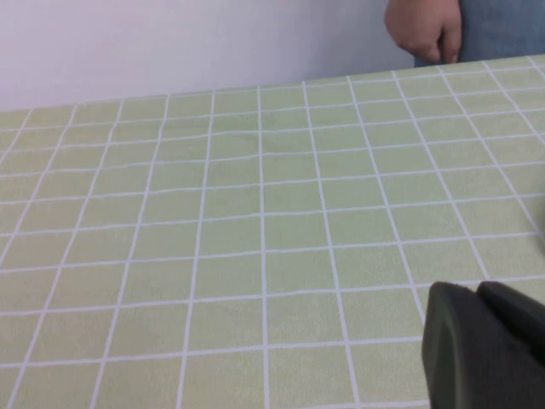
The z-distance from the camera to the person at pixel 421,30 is 0.62 metres.
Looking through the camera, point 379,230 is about 0.39 metres away.
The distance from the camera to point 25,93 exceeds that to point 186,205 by 0.29 metres.
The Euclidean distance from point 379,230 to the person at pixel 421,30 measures 0.34 metres.
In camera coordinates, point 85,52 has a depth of 0.70 metres.
